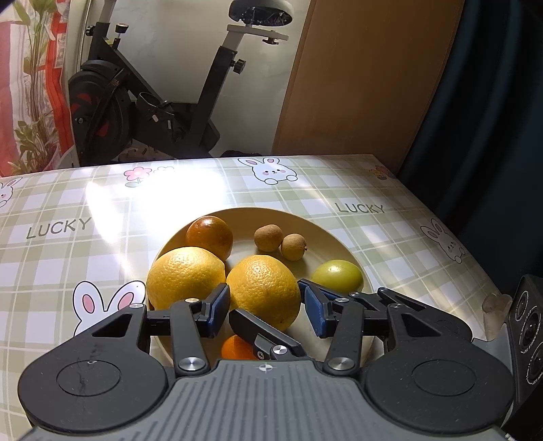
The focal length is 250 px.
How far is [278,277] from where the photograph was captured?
0.146 meters

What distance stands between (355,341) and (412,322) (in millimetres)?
29

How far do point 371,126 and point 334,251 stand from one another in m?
0.385

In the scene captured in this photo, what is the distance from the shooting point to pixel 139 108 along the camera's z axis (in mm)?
646

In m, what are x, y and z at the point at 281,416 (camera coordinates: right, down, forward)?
(0.003, 0.041, 0.044)

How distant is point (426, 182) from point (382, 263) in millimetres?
344

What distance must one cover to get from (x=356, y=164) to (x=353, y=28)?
28.8 cm

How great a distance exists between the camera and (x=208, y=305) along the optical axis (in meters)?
0.106

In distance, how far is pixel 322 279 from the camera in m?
0.202

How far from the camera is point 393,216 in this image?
1.192ft

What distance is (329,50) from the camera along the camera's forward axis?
400 mm

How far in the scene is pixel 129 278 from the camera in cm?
20.4

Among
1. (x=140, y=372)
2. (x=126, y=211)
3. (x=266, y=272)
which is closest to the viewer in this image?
(x=140, y=372)

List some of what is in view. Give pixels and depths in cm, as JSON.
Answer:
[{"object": "tabletop", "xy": [390, 231], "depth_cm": 33.3}, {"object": "plate", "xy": [325, 233], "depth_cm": 26.0}, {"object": "green fruit", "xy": [336, 275], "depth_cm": 19.9}]

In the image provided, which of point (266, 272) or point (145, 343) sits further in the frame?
point (266, 272)

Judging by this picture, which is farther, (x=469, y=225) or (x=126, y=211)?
(x=469, y=225)

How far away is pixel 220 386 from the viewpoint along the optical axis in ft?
0.176

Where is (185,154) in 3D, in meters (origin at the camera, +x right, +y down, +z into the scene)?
(-0.320, -0.299, 0.952)
